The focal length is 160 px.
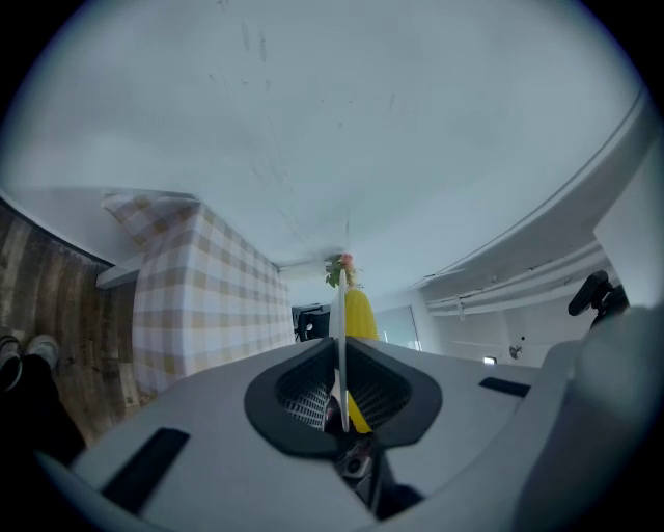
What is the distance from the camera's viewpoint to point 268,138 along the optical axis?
192 mm

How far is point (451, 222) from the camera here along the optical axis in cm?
53.5

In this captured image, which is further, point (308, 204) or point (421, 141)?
point (308, 204)

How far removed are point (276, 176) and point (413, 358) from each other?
0.326 metres

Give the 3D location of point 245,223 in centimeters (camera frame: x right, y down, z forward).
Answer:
(-23.4, -10.4, 36.9)

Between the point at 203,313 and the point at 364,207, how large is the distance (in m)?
0.430

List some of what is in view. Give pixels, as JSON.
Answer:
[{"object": "plate", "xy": [341, 311]}]

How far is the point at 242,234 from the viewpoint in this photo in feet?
1.328

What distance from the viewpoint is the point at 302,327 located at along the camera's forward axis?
86.28 inches

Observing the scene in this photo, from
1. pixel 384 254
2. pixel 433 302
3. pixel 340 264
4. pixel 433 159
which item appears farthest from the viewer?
pixel 433 302

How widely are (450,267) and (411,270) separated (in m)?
0.674

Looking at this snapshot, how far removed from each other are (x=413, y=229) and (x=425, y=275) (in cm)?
135.0

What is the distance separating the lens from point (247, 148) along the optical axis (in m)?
0.196

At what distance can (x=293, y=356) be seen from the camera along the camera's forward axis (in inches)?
3.13

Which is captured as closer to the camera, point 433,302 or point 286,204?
point 286,204

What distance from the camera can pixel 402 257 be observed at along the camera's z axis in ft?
2.766

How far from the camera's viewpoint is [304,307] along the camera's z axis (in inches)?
97.97

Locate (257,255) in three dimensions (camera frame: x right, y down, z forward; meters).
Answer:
(-0.262, -0.030, 0.498)
